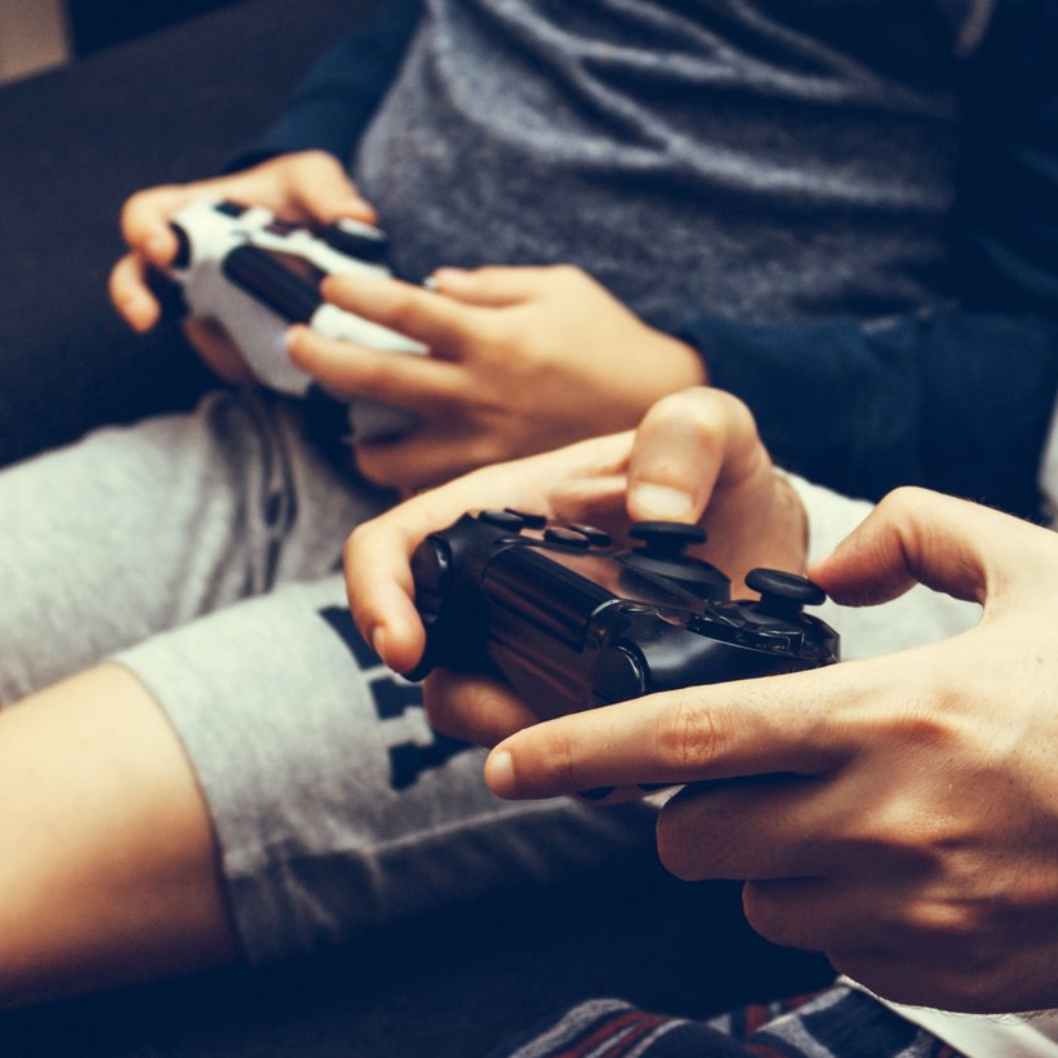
Which is nearest the camera out of the black game controller at column 601, row 613 and the grey sweat shorts? -> black game controller
Work out how far the black game controller at column 601, row 613 is from the white game controller at column 281, row 294. In mm, please. No need to be exact. -> 256
Please tell me the depth of the white game controller at column 281, row 294 as seen from the camera. In mm, please. No need to be exact. -> 598
Pixel column 262, row 493 — depth (mm)? No need to be exact. -> 663
Estimate depth: pixel column 626, row 80. In mm, please. No need to be exact. -> 640
distance camera pixel column 456, row 561
In mm, please. No need to be exact. -> 435
How far into the scene is pixel column 765, row 974, counting from the camera (mm)? No need to be exact. -> 587
